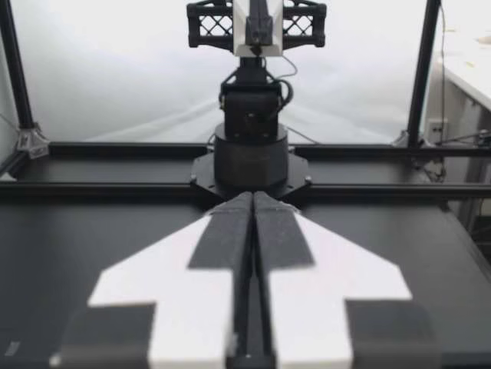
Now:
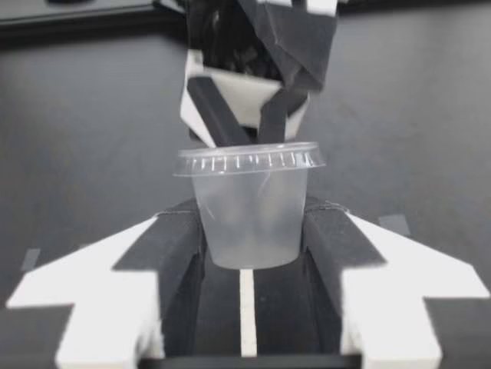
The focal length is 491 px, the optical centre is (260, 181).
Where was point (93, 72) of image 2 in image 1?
[144, 226]
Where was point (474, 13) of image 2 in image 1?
[413, 211]
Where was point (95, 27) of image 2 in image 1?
[146, 194]
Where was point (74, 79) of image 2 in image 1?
[130, 229]
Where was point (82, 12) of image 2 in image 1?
[138, 183]
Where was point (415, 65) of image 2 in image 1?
[370, 243]
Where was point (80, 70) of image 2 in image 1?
[135, 223]
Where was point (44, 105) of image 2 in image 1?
[108, 246]
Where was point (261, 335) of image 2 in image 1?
out of view
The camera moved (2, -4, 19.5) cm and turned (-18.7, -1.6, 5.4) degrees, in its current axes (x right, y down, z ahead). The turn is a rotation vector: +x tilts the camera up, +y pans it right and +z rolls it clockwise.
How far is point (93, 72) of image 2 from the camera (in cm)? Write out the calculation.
Match in image 1: (144, 226)
Lens distortion: small
Without the rotation = (144, 226) rotated by (18.7, 1.6, -5.4) degrees = (153, 74)
Disparity in x = 153 - 93 = 60 px
Pixels from centre = 153 - 260 = -107 px
Depth = (focal length * move right - pixels from centre * move ahead) / disparity = (491 * 2 - (-107) * 19.5) / 60 = (982 - (-2086.5)) / 60 = 3068.5 / 60 = 51.1 cm
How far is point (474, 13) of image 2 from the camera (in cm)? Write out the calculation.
Match in image 1: (413, 211)
Lens distortion: small
Without the rotation = (413, 211) rotated by (18.7, 1.6, -5.4) degrees = (429, 31)
Disparity in x = 429 - 474 = -45 px
Pixels from centre = 429 - 260 = 169 px
Depth = (focal length * move right - pixels from centre * move ahead) / disparity = (491 * 2 - 169 * 19.5) / (-45) = (982 - 3295.5) / (-45) = -2313.5 / (-45) = 51.4 cm
